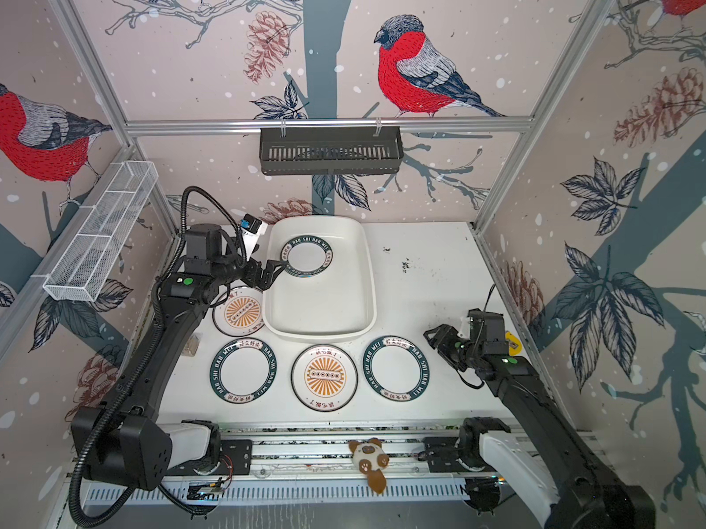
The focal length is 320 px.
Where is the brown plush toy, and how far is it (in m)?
(369, 456), 0.720 m
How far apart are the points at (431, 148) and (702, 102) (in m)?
0.573
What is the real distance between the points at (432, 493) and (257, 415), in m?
0.437
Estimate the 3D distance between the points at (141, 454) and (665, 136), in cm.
98.5
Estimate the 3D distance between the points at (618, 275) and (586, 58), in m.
0.537
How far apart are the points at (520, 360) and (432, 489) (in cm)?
36.3
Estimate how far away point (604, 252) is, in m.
0.713
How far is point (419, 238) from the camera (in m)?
1.201
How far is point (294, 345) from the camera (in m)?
0.923
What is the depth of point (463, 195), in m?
1.174
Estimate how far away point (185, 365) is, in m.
0.886
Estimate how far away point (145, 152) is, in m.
1.022
